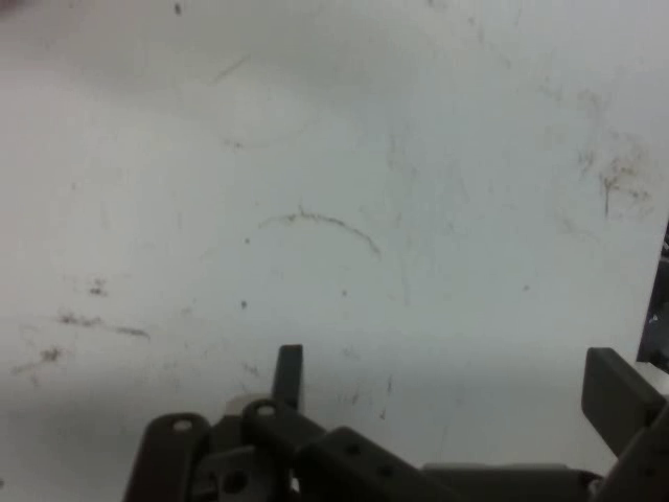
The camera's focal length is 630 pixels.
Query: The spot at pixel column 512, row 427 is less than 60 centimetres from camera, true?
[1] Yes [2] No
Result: [1] Yes
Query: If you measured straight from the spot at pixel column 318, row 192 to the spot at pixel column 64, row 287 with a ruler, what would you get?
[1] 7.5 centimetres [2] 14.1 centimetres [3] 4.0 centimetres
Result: [2] 14.1 centimetres
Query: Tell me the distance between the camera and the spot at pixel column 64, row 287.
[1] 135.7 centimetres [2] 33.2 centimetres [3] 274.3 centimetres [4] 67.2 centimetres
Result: [2] 33.2 centimetres
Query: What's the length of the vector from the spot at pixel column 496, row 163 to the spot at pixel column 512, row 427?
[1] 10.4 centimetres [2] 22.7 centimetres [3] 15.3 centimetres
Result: [3] 15.3 centimetres
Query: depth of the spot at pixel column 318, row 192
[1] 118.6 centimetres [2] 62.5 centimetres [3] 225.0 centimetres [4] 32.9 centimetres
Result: [4] 32.9 centimetres
